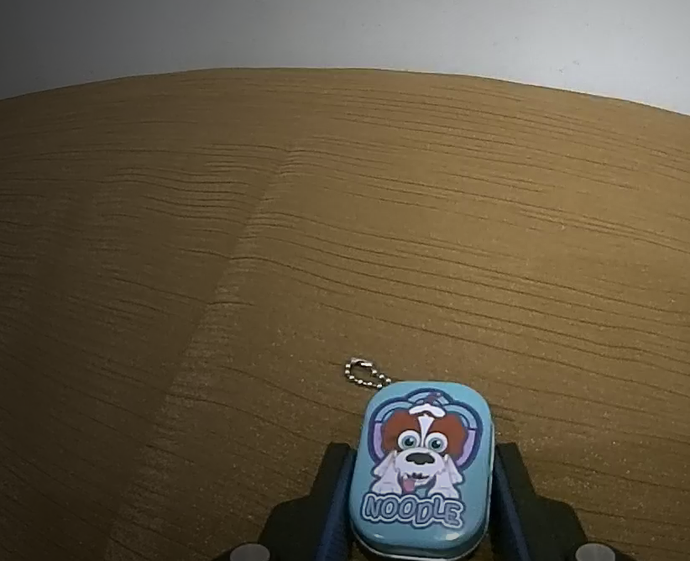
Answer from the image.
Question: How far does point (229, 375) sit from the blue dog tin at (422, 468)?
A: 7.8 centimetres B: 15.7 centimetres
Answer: A

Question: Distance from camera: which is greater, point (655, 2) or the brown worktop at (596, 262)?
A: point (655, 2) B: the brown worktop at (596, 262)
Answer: A

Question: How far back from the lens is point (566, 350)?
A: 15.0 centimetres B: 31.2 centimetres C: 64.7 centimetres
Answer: A

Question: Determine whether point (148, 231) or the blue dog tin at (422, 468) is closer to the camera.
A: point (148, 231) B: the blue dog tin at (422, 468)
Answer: B

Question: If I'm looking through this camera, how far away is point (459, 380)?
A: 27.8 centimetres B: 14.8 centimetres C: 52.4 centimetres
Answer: B

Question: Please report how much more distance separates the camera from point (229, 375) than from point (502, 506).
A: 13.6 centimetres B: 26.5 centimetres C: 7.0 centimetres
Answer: C

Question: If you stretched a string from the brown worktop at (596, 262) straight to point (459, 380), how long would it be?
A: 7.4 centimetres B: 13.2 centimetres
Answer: A

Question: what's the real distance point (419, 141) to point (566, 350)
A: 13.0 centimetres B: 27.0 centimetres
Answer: A

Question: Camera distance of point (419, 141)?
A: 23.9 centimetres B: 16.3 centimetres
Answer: A

